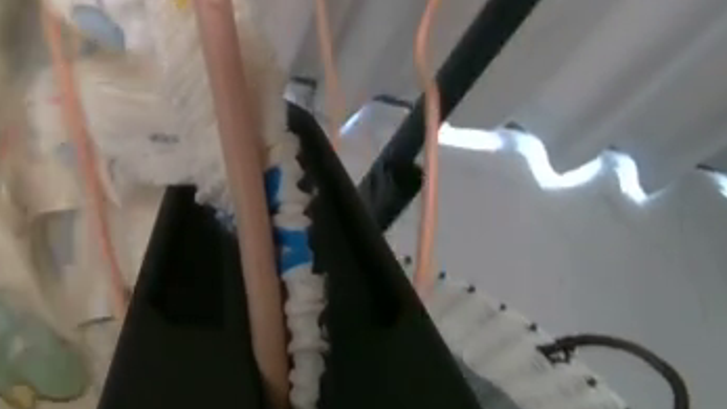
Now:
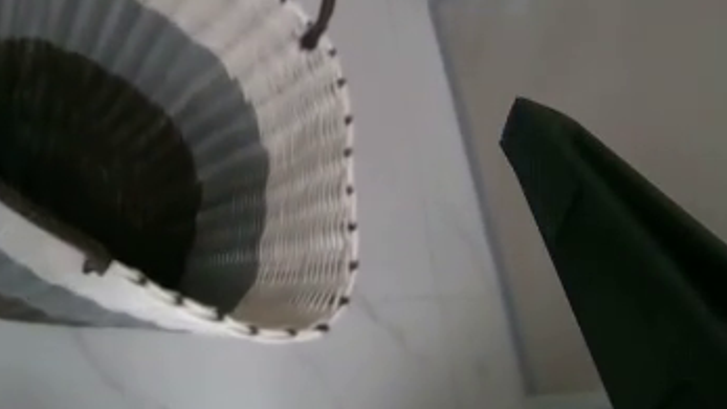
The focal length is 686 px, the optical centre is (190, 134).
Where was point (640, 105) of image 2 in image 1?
out of view
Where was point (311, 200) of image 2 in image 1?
out of view
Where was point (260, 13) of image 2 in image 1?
[595, 387]
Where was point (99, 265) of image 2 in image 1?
out of view
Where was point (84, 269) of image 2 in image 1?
out of view
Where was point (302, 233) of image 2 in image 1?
out of view
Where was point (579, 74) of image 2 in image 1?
out of view
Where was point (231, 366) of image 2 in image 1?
out of view
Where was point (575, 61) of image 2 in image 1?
out of view
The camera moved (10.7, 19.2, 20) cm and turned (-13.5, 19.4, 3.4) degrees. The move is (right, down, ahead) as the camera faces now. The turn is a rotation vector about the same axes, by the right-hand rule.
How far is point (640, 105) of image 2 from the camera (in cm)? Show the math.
In image 1: out of view, so can't triangulate
Depth by eye ≈ 110.7 cm
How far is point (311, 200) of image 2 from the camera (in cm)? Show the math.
In image 1: out of view, so can't triangulate
Depth by eye ≈ 69.3 cm
